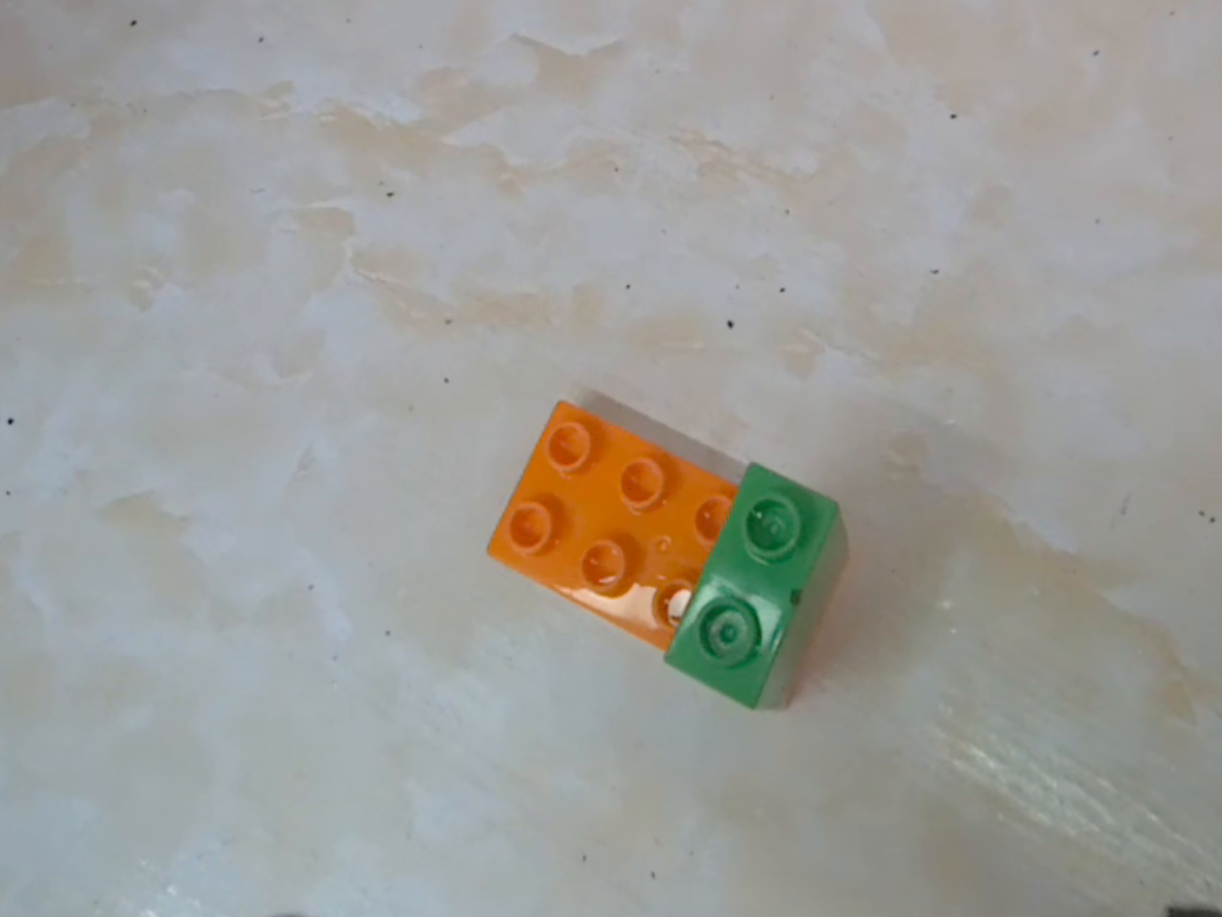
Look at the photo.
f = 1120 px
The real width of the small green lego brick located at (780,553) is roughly 20 millimeters.
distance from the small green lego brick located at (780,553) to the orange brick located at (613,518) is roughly 52 millimeters
